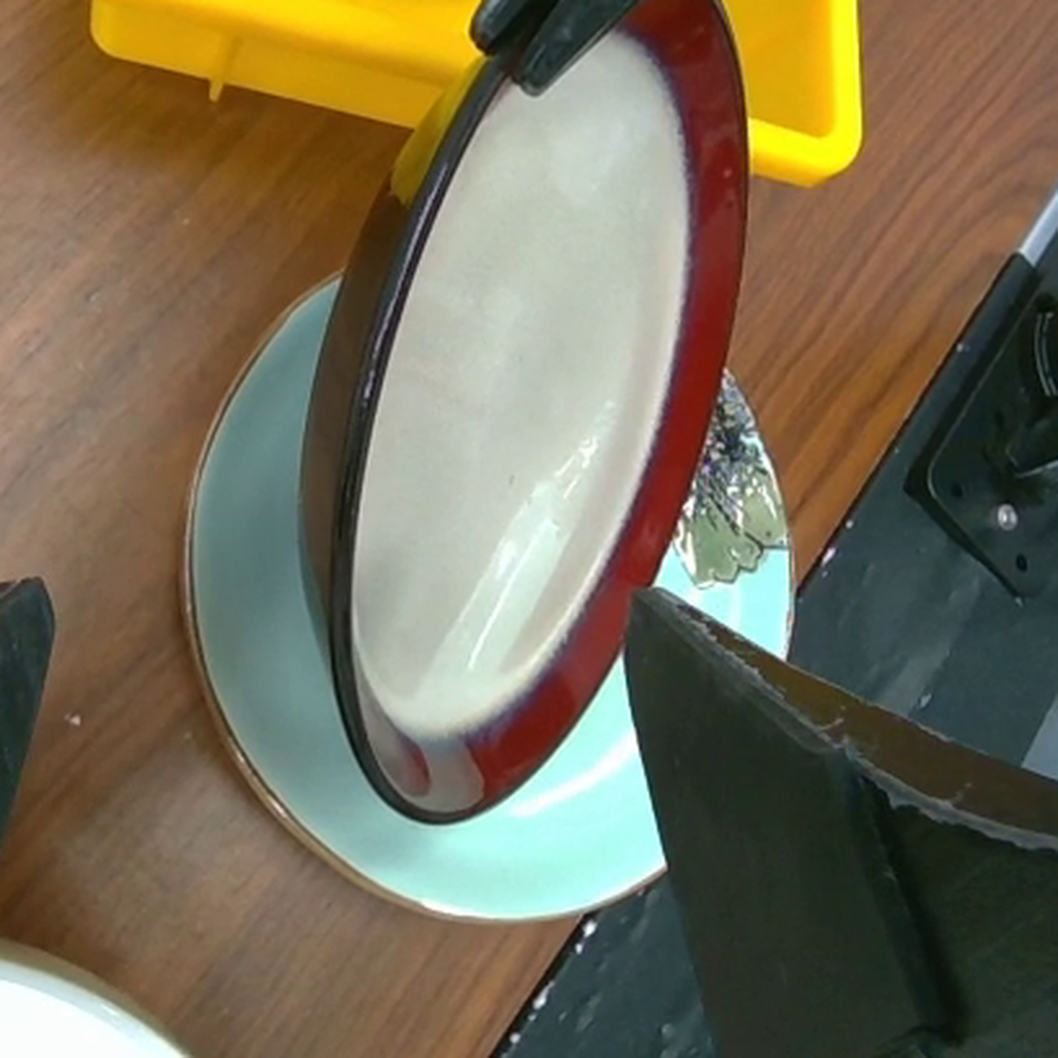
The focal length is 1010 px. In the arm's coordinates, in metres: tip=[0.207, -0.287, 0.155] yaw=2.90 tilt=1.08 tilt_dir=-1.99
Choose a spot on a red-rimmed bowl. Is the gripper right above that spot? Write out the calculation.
Red-rimmed bowl: at (523, 353)
Where the gripper would land: (204, 634)
Gap right in the picture ≈ 0.062 m
Gap up in the picture ≈ 0.063 m
Picture right, in the arm's axes = (cos(yaw), sin(yaw)) = (cos(2.90), sin(2.90)) = (-0.971, 0.239)
Picture up, in the arm's axes = (-sin(yaw), cos(yaw)) = (-0.239, -0.971)
Move = gap right × picture right + gap up × picture up = 0.062 × (-0.971, 0.239) + 0.063 × (-0.239, -0.971) = (-0.075, -0.046) m
Goal = tip + move = (0.207, -0.287) + (-0.075, -0.046) = (0.132, -0.333) m
Length of the move = √((-0.075)² + (-0.046)²) = 0.088 m
Lined up (within 0.02 m)? 0.088 ≥ 0.02, so no
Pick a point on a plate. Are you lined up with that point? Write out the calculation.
Plate: at (570, 844)
Where the gripper would land: (204, 634)
Gap right in the picture ≈ 0.107 m
Gap up in the picture ≈ -0.059 m
Picture right, in the arm's axes = (cos(yaw), sin(yaw)) = (cos(2.90), sin(2.90)) = (-0.971, 0.239)
Picture up, in the arm's axes = (-sin(yaw), cos(yaw)) = (-0.239, -0.971)
Move = gap right × picture right + gap up × picture up = 0.107 × (-0.971, 0.239) + (-0.059) × (-0.239, -0.971) = (-0.090, 0.083) m
Goal = tip + move = (0.207, -0.287) + (-0.090, 0.083) = (0.117, -0.204) m
Length of the move = √((-0.090)² + 0.083²) = 0.122 m
Lined up (within 0.02 m)? 0.122 ≥ 0.02, so no
